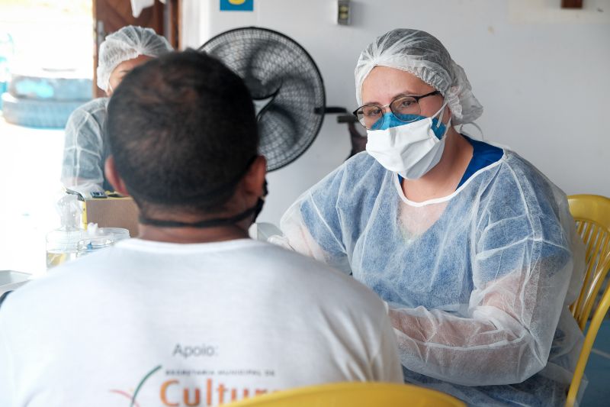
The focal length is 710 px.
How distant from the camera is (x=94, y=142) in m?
2.69

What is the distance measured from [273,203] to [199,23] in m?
0.91

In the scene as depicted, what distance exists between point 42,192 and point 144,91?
525 centimetres

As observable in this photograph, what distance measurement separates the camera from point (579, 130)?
3.30m

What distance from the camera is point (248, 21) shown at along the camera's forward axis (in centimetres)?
316

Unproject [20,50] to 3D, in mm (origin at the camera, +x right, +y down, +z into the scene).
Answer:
(-4525, -2423, 11258)

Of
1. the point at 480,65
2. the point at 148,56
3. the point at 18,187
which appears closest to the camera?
the point at 148,56

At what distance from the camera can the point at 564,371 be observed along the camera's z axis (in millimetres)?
1543

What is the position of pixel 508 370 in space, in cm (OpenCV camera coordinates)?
(40, 33, 139)

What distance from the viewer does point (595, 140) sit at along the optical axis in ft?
10.8

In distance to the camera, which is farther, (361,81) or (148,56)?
(148,56)

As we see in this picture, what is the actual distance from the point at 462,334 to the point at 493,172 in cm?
40

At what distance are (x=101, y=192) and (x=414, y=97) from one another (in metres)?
0.93

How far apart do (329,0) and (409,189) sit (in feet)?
5.40

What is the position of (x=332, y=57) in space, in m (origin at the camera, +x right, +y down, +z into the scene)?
(0.12, -0.66, 3.20)

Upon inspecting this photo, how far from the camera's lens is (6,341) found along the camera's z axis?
2.67ft

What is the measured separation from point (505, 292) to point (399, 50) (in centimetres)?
64

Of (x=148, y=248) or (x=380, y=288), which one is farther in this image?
(x=380, y=288)

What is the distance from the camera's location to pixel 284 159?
294 cm

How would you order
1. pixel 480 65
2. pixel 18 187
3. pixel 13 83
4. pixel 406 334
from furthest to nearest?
1. pixel 13 83
2. pixel 18 187
3. pixel 480 65
4. pixel 406 334

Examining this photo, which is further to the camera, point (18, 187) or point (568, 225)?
point (18, 187)

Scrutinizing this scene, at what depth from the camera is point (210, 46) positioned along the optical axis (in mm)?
2805

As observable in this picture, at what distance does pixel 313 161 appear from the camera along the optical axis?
3.29m
